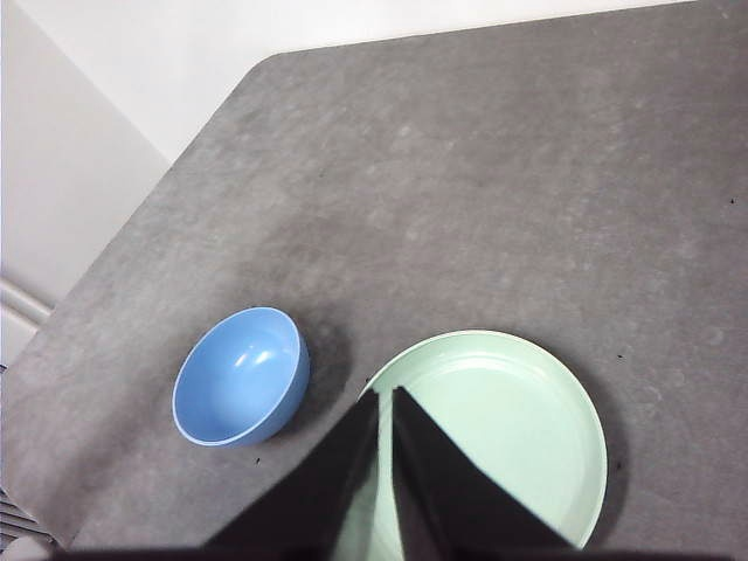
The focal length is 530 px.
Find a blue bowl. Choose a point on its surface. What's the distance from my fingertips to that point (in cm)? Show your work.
Where the fingertips would meet: at (387, 405), depth ≈ 12.3 cm
Blue bowl: at (240, 375), depth ≈ 53.0 cm
Forward = object depth − fingertip depth = 53.0 − 12.3 = 40.7 cm
Right of the fingertips ≈ -14.5 cm
Down from the fingertips ≈ 6.8 cm
Straight-line distance = √(forward² + right² + down²) = √(40.7² + (-14.5)² + 6.8²) = 43.7 cm
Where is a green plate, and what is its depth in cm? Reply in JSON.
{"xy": [503, 421], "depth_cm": 40.6}
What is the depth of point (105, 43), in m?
1.179
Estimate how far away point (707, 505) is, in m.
0.324
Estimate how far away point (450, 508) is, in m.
0.074
